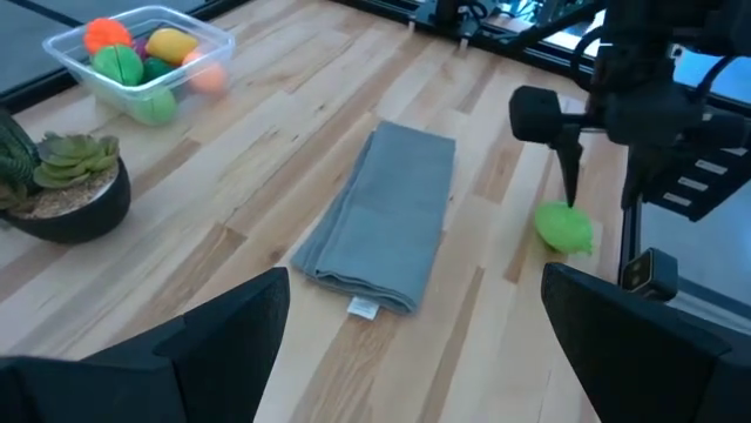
Tell me how far it is between the pale orange ball at 207,80 and the grey cloth at 366,254. Tell me briefly.
340 mm
How broad is the grey cloth? Tell me briefly.
119 mm
Which is farther out, the pale orange ball or the grey cloth? Tell me briefly.
The pale orange ball is farther.
